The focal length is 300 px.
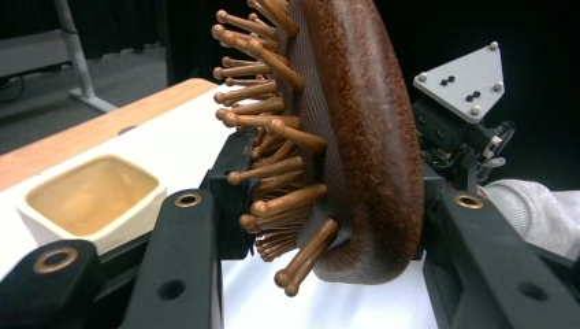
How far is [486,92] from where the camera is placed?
211 millimetres

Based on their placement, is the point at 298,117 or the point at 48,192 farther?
the point at 48,192

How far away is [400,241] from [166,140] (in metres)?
0.465

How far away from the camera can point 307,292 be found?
0.303 meters

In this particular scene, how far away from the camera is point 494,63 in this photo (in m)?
0.221

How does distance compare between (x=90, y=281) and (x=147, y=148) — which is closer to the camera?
(x=90, y=281)

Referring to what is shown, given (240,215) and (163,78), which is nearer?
(240,215)

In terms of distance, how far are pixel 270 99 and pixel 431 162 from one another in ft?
0.623

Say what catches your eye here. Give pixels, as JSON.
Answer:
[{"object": "grey sleeve", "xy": [541, 211]}]

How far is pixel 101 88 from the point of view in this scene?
181.1 cm

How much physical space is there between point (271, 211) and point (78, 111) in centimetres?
192.7

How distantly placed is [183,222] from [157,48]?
9.184 feet

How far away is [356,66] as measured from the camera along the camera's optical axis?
65 mm

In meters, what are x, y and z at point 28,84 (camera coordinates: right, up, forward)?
(-1.542, 0.470, 1.739)

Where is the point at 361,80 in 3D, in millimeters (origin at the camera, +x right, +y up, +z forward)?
(16, 18, 64)

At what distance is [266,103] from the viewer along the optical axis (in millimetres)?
96

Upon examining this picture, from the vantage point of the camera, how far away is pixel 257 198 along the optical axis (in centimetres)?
9.3

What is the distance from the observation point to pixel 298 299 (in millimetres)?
295
